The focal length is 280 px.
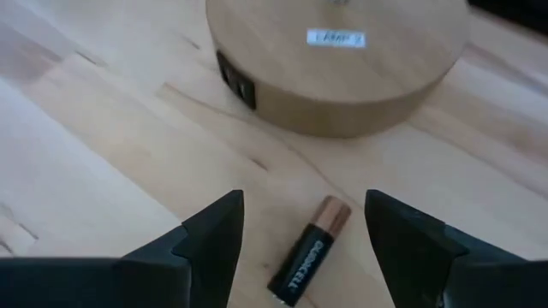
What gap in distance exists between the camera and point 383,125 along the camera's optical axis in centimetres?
14.2

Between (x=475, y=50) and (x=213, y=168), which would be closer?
(x=213, y=168)

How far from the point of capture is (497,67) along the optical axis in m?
0.167

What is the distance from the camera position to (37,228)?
0.127 metres

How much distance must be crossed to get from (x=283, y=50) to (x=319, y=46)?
0.017 metres

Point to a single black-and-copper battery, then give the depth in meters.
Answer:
(310, 251), 0.113 meters

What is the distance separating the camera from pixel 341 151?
0.144 m

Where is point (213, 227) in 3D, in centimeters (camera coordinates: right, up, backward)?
(-1.7, -1.9, -7.3)

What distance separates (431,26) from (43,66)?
21.9 centimetres

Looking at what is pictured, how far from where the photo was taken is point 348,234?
127 millimetres

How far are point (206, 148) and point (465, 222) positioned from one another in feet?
0.429

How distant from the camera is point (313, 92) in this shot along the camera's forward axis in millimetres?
119

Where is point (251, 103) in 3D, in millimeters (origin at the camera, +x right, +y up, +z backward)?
(-13, 27, -144)

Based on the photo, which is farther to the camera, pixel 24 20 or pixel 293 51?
pixel 24 20

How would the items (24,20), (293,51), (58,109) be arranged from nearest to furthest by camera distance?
(293,51)
(58,109)
(24,20)

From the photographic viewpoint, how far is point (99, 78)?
16.2 centimetres

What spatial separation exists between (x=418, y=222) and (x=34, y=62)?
0.219 m

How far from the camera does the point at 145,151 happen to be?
0.470 feet
